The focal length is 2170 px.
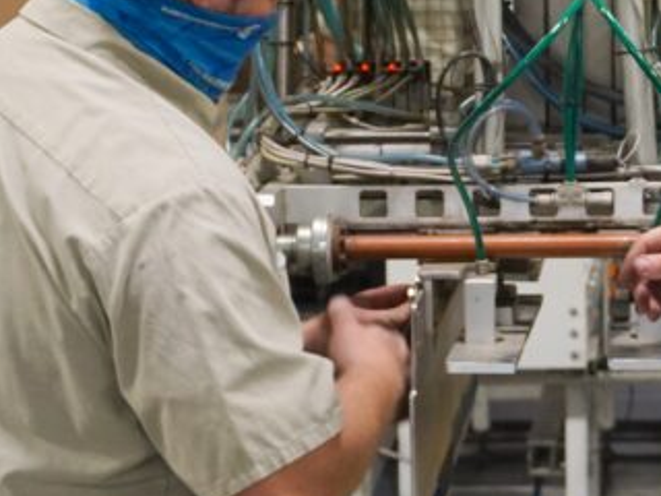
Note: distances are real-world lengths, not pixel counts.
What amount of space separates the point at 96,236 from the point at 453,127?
1066 mm

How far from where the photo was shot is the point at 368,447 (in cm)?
199

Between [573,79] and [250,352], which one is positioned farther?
[573,79]

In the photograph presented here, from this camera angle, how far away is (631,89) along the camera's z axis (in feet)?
8.76

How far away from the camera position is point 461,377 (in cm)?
299

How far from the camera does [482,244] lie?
2.48 meters

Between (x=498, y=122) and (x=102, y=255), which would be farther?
(x=498, y=122)

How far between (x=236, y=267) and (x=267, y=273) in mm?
41

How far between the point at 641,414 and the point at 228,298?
15.2ft

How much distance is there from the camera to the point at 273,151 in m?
2.75

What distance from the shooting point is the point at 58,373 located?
6.21 ft

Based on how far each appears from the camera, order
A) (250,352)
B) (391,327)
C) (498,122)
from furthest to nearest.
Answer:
(498,122) → (391,327) → (250,352)

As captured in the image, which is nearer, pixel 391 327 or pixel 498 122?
pixel 391 327

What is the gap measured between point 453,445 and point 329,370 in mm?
1172

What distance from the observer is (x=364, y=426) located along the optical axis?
2.00 meters

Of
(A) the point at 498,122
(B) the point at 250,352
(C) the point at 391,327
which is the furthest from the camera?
(A) the point at 498,122

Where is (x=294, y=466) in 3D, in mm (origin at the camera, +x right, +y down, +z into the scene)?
(-30, 185, 1859)

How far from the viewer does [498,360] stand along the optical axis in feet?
7.96

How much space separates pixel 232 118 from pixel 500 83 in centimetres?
53

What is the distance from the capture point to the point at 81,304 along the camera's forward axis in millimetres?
1860

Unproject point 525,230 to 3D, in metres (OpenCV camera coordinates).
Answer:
(0.23, -0.02, 2.52)

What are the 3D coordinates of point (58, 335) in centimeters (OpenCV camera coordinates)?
(-23, 7, 188)

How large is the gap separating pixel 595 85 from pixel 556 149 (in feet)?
0.44
